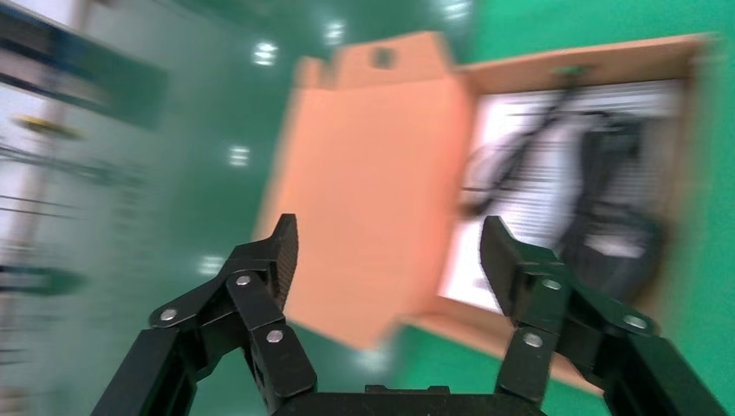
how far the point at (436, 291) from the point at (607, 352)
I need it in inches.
11.5in
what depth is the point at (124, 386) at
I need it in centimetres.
7.9cm
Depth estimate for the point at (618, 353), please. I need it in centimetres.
9.6cm
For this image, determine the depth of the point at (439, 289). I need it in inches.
15.4in
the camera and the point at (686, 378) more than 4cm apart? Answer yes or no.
Yes
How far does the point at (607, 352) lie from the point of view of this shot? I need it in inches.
4.0in
